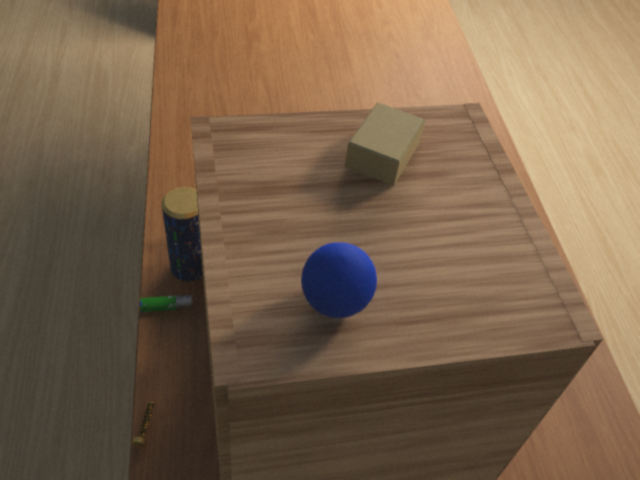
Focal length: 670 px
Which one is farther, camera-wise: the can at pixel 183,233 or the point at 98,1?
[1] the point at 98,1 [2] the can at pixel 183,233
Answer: 1
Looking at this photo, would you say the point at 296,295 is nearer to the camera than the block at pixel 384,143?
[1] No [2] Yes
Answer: 2
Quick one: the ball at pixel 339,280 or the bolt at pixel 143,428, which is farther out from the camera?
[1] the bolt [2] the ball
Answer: 1
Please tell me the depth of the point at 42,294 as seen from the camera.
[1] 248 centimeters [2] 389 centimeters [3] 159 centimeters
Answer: 3
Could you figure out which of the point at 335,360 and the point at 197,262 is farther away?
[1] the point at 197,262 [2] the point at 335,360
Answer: 1
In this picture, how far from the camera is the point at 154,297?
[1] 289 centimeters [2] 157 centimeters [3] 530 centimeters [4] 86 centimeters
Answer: 4
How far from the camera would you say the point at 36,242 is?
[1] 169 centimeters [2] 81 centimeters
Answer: 1
